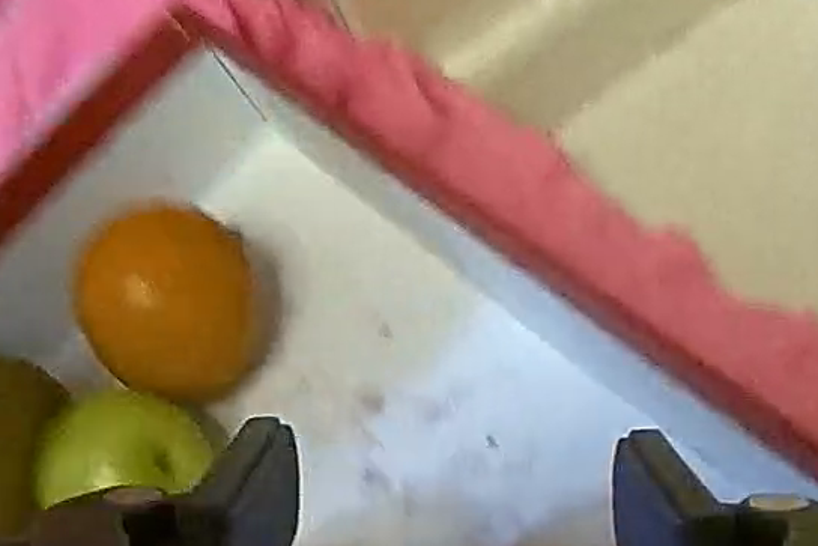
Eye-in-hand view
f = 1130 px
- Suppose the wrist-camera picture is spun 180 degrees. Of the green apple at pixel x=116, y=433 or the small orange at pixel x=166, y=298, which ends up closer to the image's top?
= the green apple
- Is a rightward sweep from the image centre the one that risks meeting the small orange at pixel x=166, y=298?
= no
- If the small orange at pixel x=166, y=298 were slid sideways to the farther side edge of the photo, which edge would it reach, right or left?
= right
